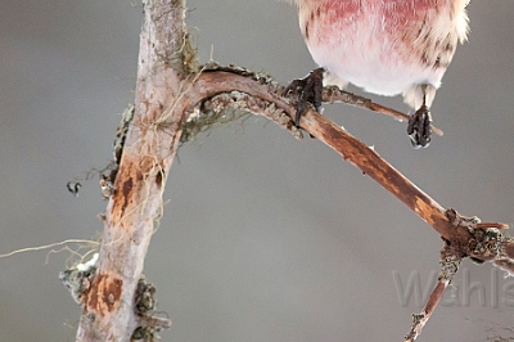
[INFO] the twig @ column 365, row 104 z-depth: 0.397 m
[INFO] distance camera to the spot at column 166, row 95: 0.381 m
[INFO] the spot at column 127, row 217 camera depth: 0.379 m
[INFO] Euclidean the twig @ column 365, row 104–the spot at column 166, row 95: 0.058 m
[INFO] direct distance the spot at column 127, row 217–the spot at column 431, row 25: 0.108 m
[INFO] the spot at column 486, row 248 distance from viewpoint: 0.355 m
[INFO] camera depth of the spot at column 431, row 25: 0.418 m
